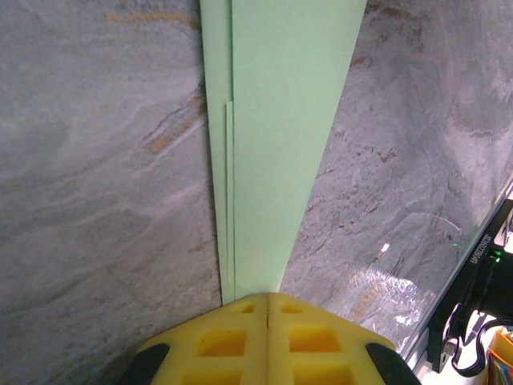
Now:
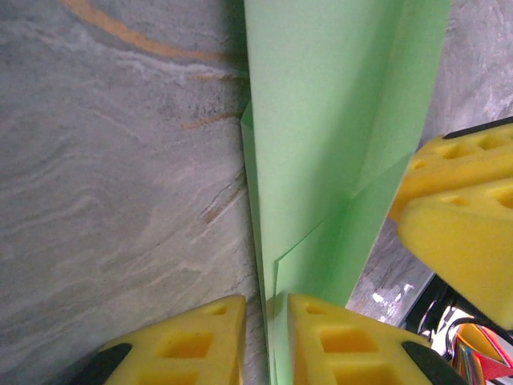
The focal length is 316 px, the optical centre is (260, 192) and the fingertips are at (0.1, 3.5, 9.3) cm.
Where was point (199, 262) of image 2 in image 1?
[148, 205]
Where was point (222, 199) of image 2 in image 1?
[172, 126]
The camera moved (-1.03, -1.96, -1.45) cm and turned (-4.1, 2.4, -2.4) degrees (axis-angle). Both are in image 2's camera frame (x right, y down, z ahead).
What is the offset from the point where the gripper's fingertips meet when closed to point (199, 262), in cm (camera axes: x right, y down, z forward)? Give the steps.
In image 1: (148, 205)
Lens distortion: small
Without the rotation = (148, 205) rotated by (4.1, -2.4, 2.4) degrees = (133, 177)
Shift in y = 177 - 262 = -85 px
Pixels from centre = 177 - 192 = -15 px
Depth = (focal length · move down - pixels from centre · move ahead) / shift = (316 · (-1.96) - (-15) · (-1.45)) / (-85) = (-619.36 - 21.75) / (-85) = -641.11 / (-85) = 7.5 cm
Right of the camera = (x - centre x) · depth / focal length = (199 - 260) · 7.5 / 316 = -1.4 cm
Down from the camera = (y - centre y) · depth / focal length = (262 - 192) · 7.5 / 316 = 1.7 cm
From the fingertips = (right, down, depth) - fingertips = (-1.4, 1.7, 7.5) - (0.1, 3.5, 9.3) = (-1.5, -1.8, -1.8) cm
Between the fingers? no
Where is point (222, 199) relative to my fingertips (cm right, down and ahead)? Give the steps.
In image 1: (172, 126)
Lens distortion: small
Without the rotation = (172, 126) rotated by (4.1, -2.4, 2.4) degrees = (159, 97)
Shift in y = 97 - 199 = -102 px
Pixels from centre = 97 - 192 = -95 px
Depth = (focal length · move down - pixels from centre · move ahead) / shift = (316 · (-1.96) - (-95) · (-1.45)) / (-102) = (-619.36 - 137.75) / (-102) = -757.11 / (-102) = 7.4 cm
Right of the camera = (x - centre x) · depth / focal length = (222 - 260) · 7.4 / 316 = -0.9 cm
Down from the camera = (y - centre y) · depth / focal length = (199 - 192) · 7.4 / 316 = 0.2 cm
From the fingertips = (right, down, depth) - fingertips = (-0.9, 0.2, 7.4) - (0.1, 3.5, 9.3) = (-1.0, -3.3, -1.9) cm
Between the fingers? no
